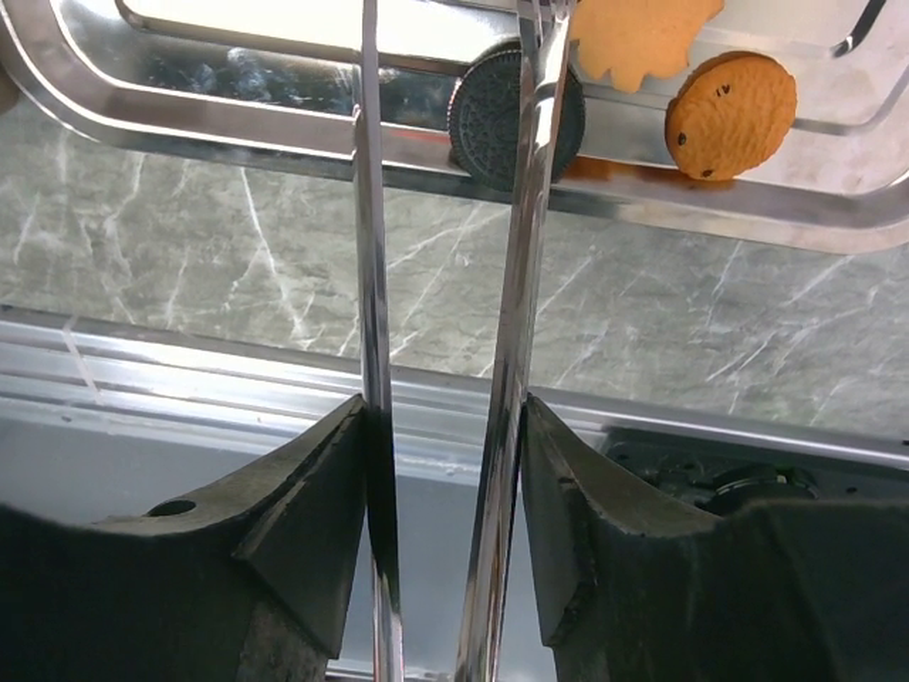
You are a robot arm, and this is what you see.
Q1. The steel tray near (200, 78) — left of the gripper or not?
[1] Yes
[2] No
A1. 1

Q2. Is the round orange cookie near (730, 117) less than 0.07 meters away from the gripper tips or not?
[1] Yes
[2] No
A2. 2

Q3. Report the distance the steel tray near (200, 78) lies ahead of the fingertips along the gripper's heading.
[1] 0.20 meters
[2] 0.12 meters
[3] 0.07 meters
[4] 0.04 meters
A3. 2

